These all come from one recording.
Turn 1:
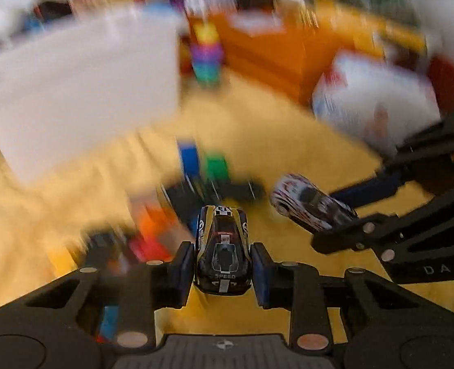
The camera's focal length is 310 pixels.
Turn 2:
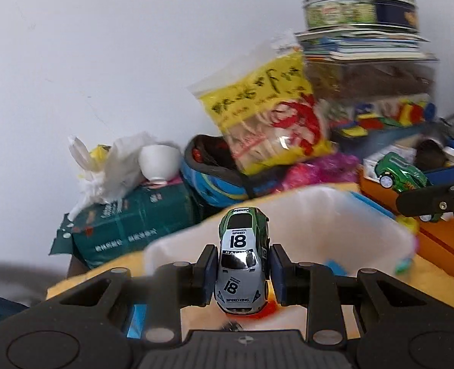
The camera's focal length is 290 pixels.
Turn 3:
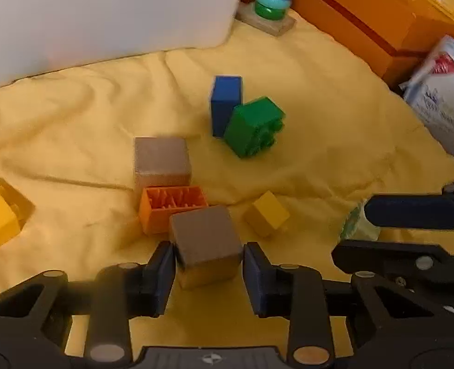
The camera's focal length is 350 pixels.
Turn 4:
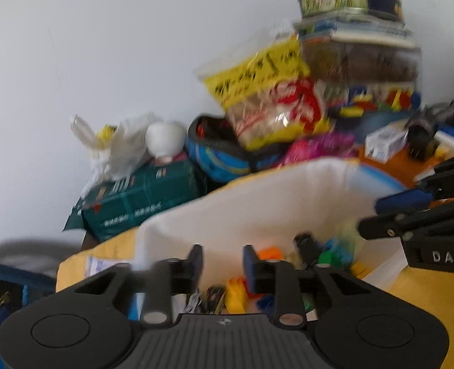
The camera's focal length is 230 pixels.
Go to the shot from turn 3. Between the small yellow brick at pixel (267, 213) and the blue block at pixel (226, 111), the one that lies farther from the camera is the blue block.
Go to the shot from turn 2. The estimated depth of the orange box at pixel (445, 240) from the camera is 0.332 m.
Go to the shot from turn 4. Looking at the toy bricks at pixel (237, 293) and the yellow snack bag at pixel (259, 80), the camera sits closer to the toy bricks.
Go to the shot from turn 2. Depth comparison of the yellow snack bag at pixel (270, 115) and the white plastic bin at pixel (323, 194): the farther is the yellow snack bag.
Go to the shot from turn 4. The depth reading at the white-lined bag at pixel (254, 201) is 0.272 m.
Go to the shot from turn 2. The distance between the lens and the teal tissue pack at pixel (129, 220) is 0.526 m.
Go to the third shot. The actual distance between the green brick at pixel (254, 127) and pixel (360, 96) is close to 0.150 m.
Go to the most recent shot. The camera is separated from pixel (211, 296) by 0.277 m.
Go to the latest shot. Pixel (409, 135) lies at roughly 0.335 m from the camera.
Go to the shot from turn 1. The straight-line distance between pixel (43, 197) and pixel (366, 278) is 0.328 m.
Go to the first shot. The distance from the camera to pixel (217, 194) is 0.284 m.
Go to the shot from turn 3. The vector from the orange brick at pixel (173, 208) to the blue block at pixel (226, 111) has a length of 0.085 m.
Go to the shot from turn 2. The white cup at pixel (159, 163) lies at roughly 0.588 m from the camera.
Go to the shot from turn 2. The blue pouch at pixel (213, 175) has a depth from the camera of 0.550 m.
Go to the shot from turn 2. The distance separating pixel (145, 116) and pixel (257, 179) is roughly 0.299 m.
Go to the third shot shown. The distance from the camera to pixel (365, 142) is 0.258 m.
